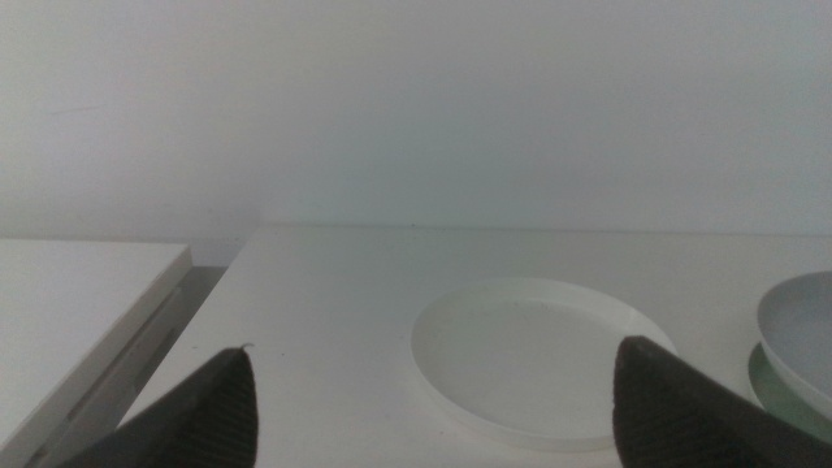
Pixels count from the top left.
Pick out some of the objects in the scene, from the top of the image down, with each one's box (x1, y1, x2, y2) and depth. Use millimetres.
1. white plate: [758, 272, 832, 420], 450 mm
2. white plate: [411, 278, 675, 451], 422 mm

